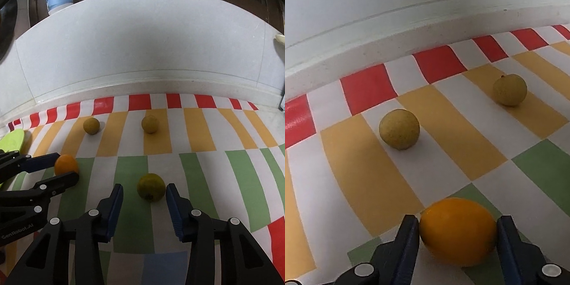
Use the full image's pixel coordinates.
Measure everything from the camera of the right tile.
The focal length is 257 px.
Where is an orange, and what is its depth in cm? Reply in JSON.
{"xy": [457, 231], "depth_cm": 10.7}
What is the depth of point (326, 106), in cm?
19.6
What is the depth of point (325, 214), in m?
0.139
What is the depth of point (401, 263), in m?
0.086
